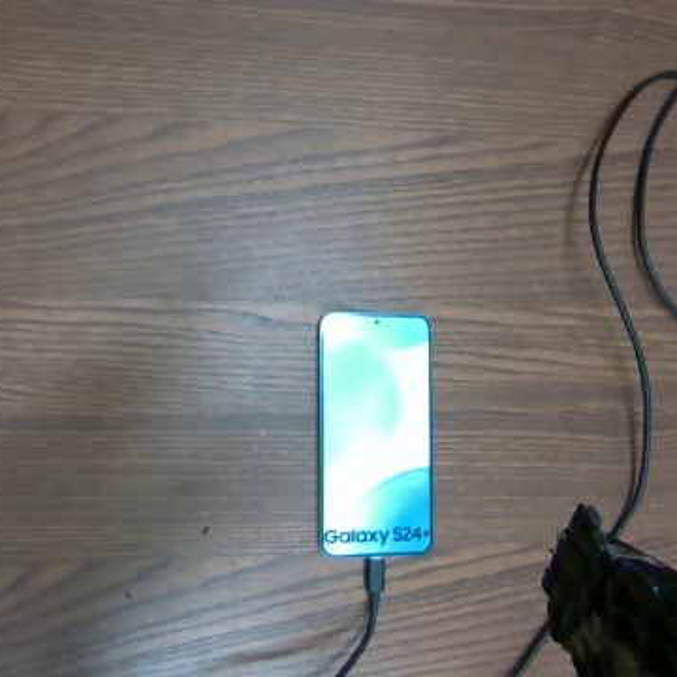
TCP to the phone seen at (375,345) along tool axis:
0.288 m
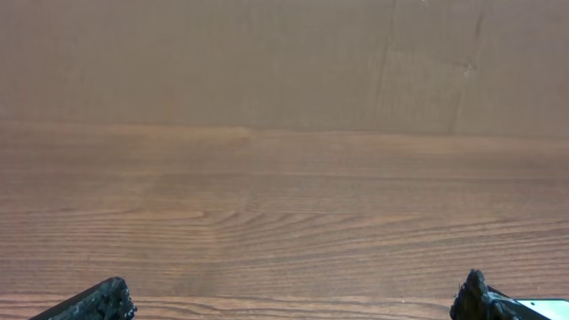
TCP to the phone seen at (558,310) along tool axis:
0.137 m
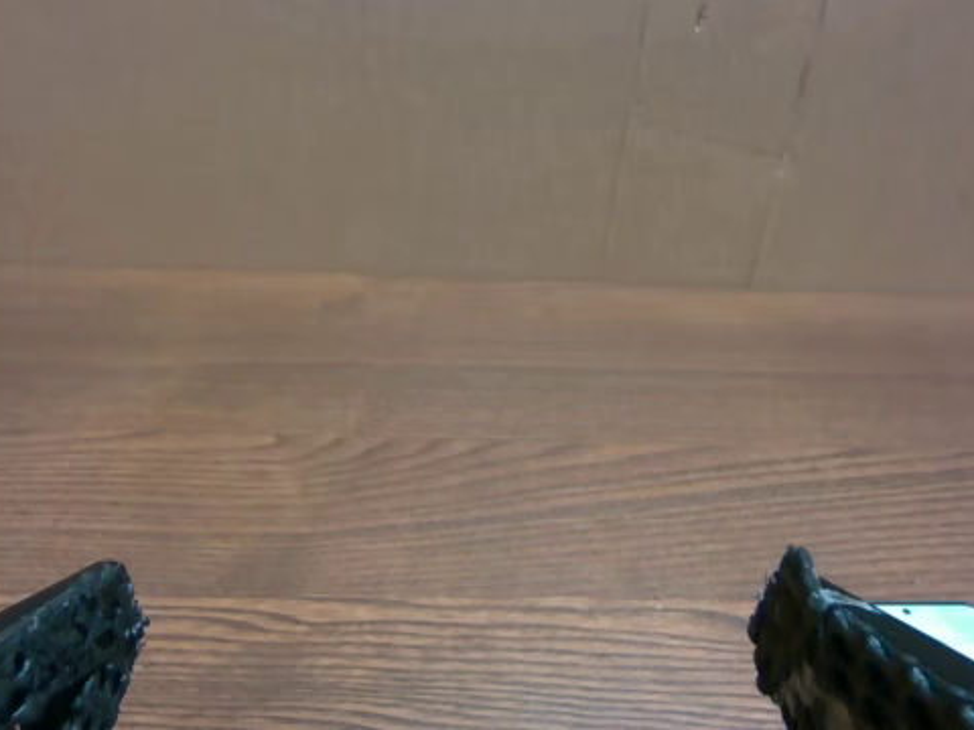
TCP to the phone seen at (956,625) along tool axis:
0.137 m
